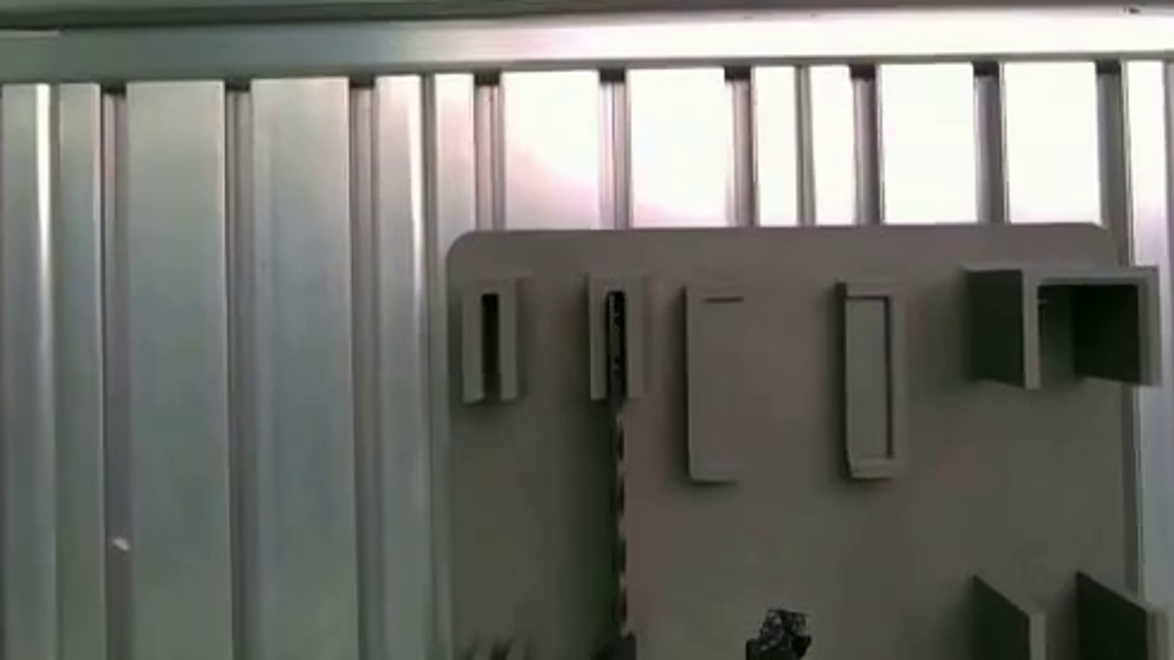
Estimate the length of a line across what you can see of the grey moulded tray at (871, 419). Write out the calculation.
Actual size ≈ 20.9 cm
Edges: (454, 528), (1126, 516)
Apparent size = sqrt((1126 - 454)^2 + (528 - 516)^2) = 672 px
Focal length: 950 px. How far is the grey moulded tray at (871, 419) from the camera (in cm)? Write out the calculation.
Distance = focal length * actual size / apparent size = 950 * 20.9 / 672 = 29.5 cm
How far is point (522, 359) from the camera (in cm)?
28.0
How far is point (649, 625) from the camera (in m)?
0.290
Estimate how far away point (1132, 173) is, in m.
0.302
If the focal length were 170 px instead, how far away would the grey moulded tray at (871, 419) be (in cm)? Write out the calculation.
Distance = focal length * actual size / apparent size = 170 * 20.9 / 672 = 5.3 cm
